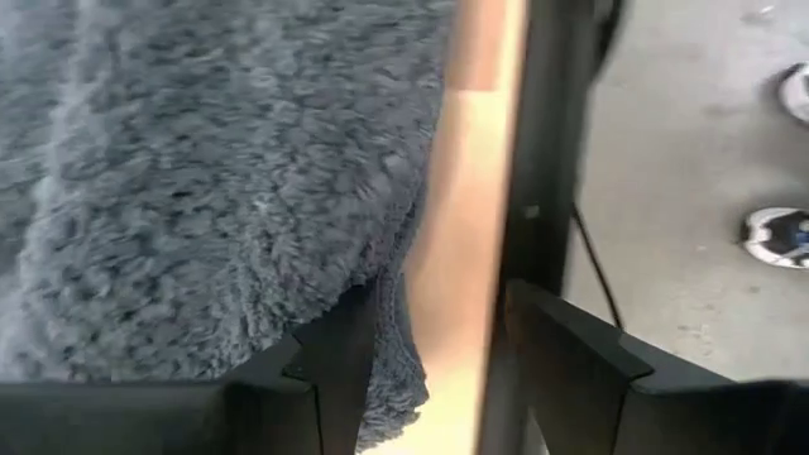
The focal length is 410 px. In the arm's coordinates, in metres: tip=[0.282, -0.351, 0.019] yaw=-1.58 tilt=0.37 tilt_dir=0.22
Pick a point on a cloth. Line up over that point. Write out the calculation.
Cloth: at (218, 124)
Spot straight below the gripper: (445, 295)
Error right in the picture ≈ -0.058 m
Error up in the picture ≈ 0.047 m
Picture right, in the arm's axes = (cos(yaw), sin(yaw)) = (cos(-1.58), sin(-1.58)) = (-0.009, -1.000)
Picture up, in the arm's axes = (-sin(yaw), cos(yaw)) = (1.000, -0.009)
Move = error right × picture right + error up × picture up = -0.058 × (-0.009, -1.000) + 0.047 × (1.000, -0.009) = (0.048, 0.058) m
Target = tip + move = (0.282, -0.351) + (0.048, 0.058) = (0.330, -0.293) m
Length of the move = √(0.048² + 0.058²) = 0.075 m
Lined up to begin with (within 0.02 m)? 0.075 ≥ 0.02, so no
